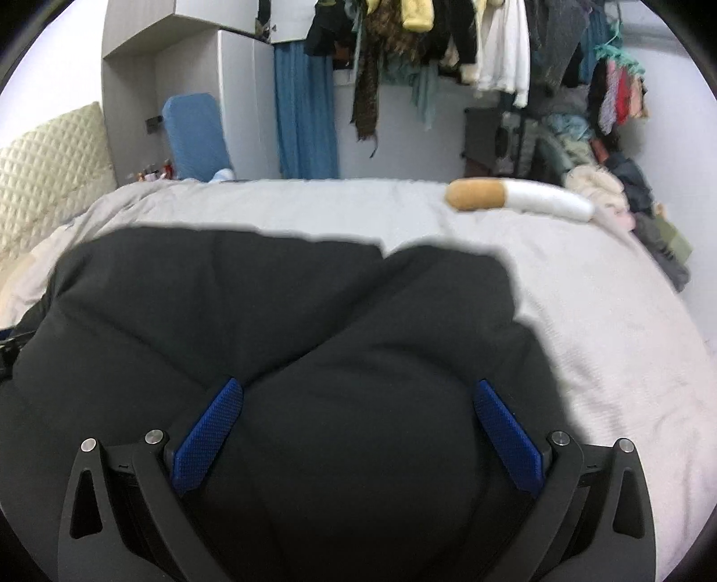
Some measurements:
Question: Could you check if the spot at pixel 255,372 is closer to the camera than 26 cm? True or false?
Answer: True

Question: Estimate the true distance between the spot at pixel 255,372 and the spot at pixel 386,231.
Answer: 381 mm

